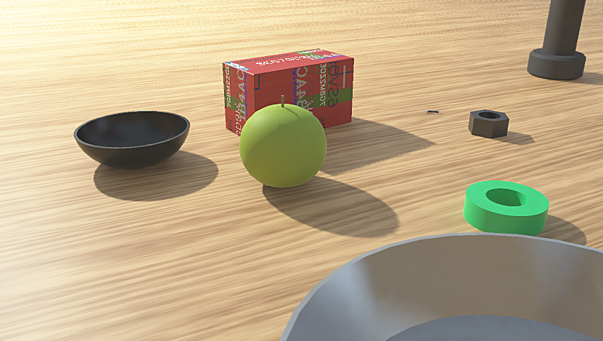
the nut at pixel (488, 123) depth estimate: 608 mm
the box at pixel (293, 79) depth estimate: 590 mm
the spot at pixel (466, 291) distance to camera: 330 mm
more remote of the spot at pixel (375, 82) and the bowl at pixel (131, 136): the spot at pixel (375, 82)
sensor-to-spot at pixel (327, 1) distance: 1719 mm
the spot at pixel (347, 52) or the spot at pixel (545, 282) in front: the spot at pixel (545, 282)
the spot at pixel (463, 229) range from camera: 430 mm
